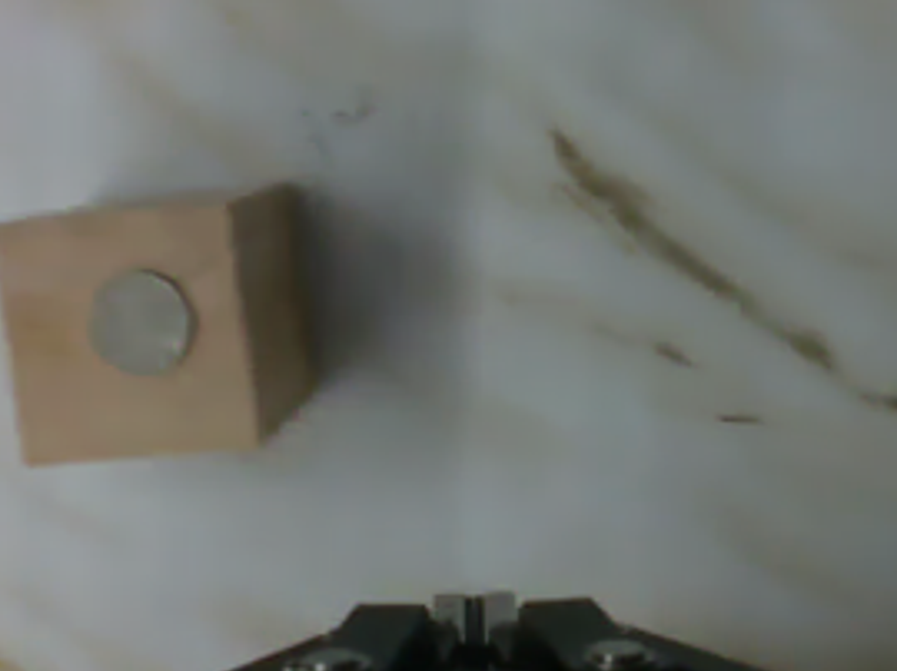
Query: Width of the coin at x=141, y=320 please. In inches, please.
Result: 1 inch
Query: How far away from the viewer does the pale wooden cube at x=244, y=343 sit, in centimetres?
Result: 35 centimetres
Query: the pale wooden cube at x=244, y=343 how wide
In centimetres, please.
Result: 8 centimetres
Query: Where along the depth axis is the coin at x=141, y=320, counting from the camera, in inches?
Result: 14 inches
